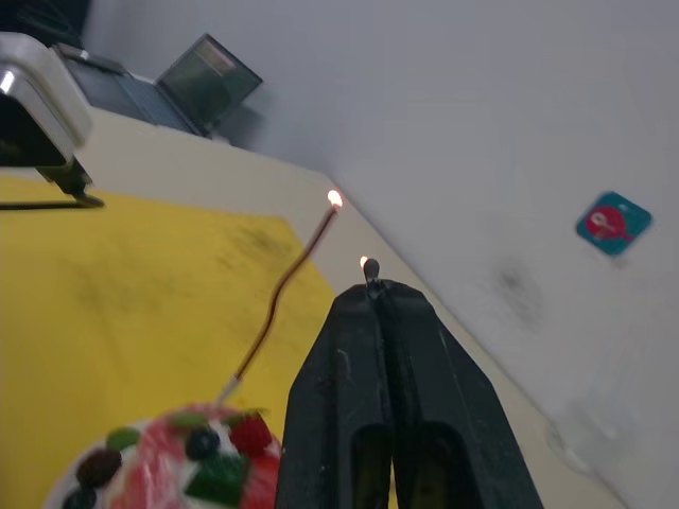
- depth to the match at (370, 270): 10.9 cm
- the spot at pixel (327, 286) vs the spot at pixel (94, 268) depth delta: 18.1 cm
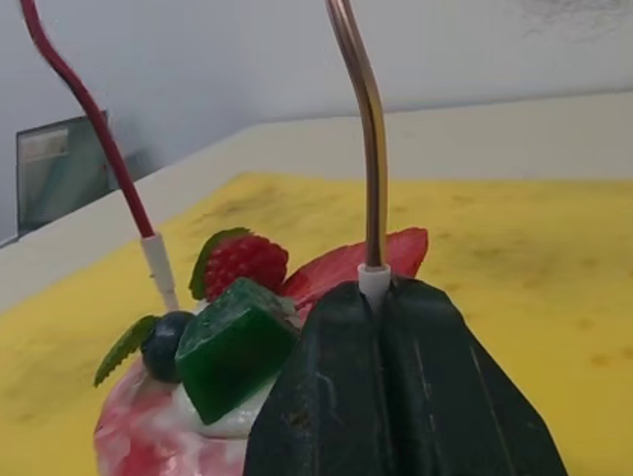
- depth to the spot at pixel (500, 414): 6.6 cm
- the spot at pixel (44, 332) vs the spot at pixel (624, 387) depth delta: 16.1 cm
